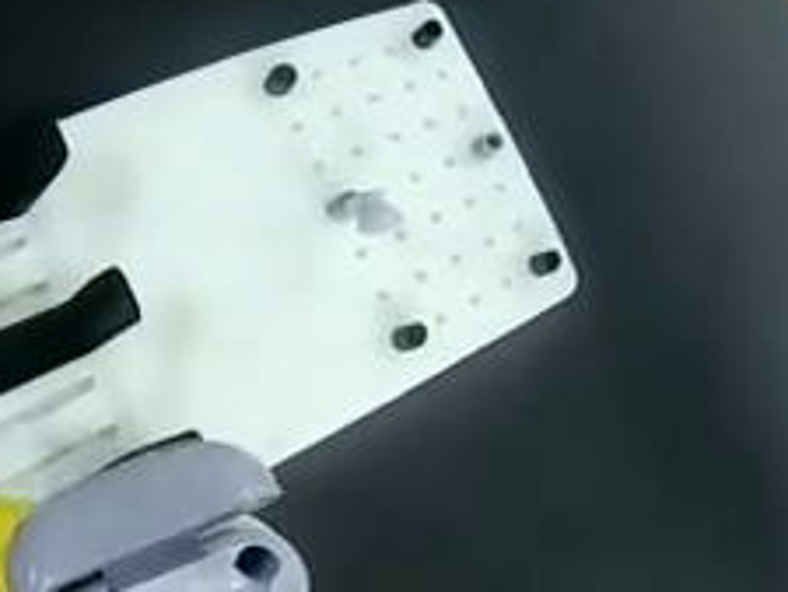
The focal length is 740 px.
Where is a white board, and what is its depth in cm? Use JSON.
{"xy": [197, 187], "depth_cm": 28.2}
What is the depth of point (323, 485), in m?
0.297
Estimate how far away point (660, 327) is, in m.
0.364
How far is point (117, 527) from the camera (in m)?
0.110
